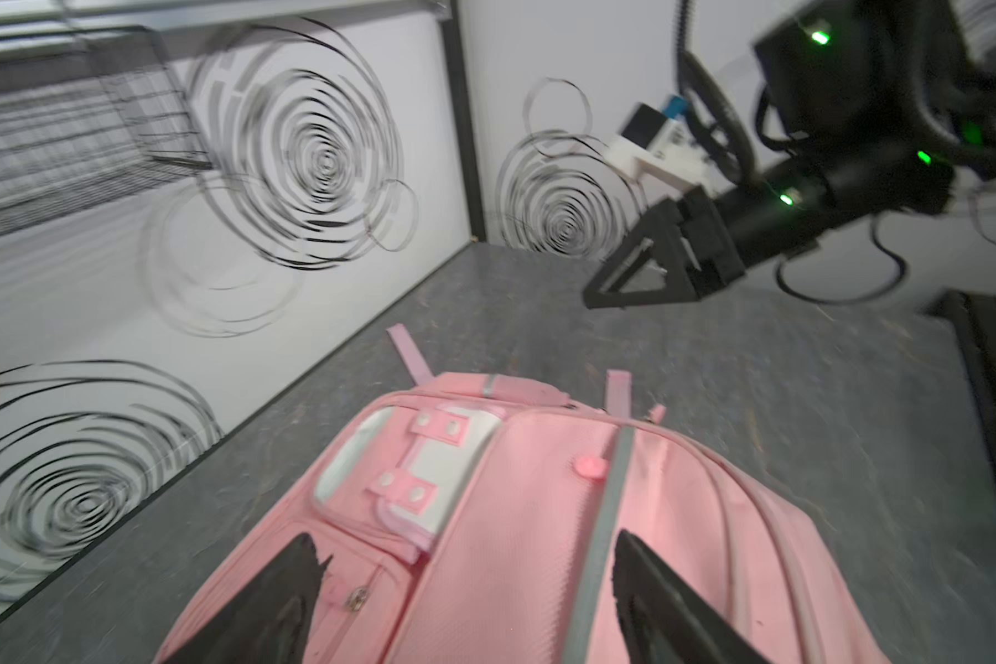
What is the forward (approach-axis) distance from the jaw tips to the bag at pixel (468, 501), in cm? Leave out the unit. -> 11.7
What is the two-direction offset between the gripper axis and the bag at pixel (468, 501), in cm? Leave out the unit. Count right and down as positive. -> [0.3, 11.9]
